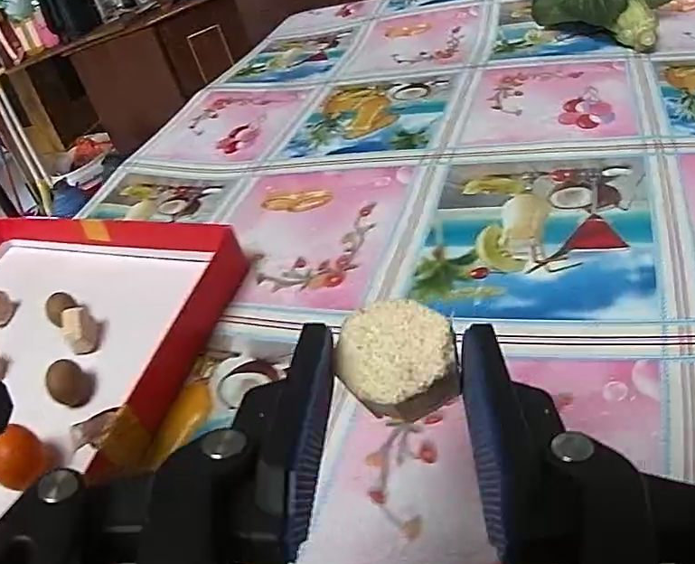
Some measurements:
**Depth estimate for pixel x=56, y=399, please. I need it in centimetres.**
26.2cm

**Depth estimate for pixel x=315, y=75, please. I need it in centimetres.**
53.3cm

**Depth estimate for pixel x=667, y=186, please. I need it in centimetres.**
26.7cm

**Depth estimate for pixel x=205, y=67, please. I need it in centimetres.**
150.1cm

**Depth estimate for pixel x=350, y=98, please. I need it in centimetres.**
47.0cm

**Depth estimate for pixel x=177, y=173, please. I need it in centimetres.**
44.7cm

